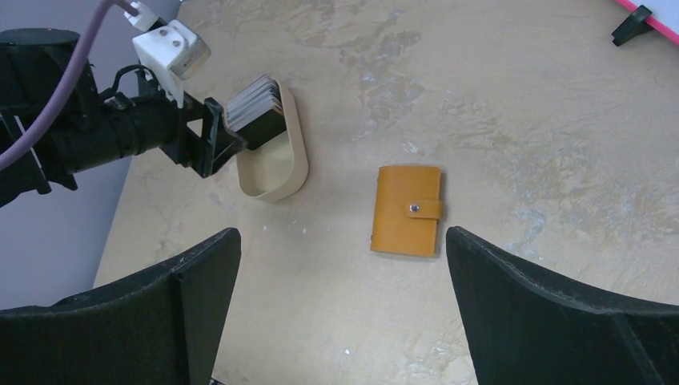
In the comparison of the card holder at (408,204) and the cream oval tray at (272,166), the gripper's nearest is the card holder.
